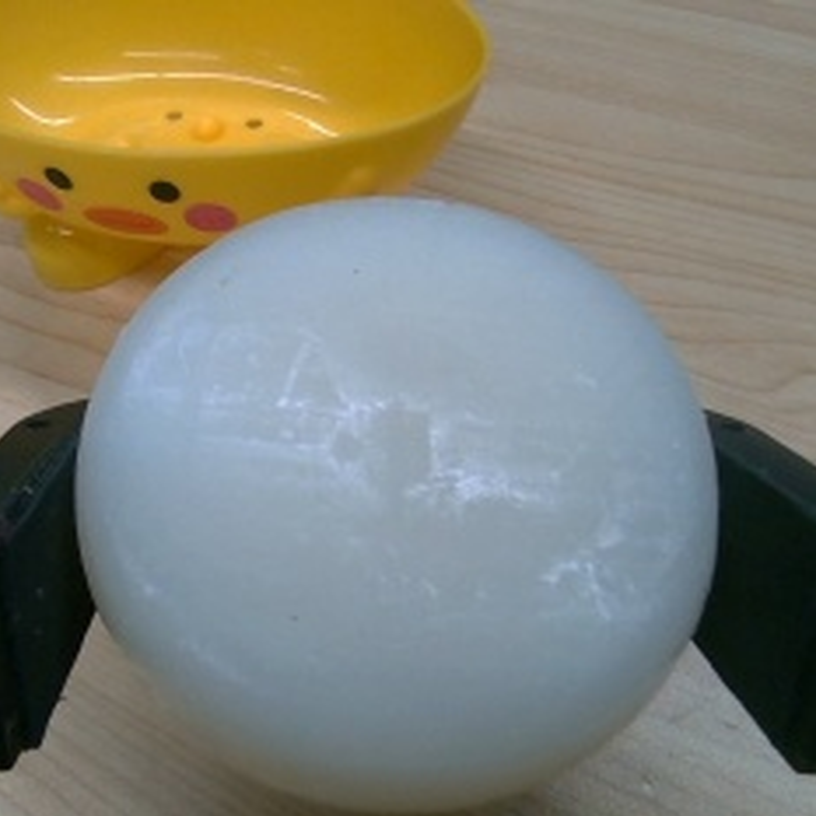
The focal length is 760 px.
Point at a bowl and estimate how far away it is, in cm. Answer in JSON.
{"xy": [138, 120], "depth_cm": 18.8}
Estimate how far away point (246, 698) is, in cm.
6.6
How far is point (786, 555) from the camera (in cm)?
7.5
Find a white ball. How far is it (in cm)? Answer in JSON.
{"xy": [400, 509], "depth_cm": 6.7}
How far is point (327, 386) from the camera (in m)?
0.071
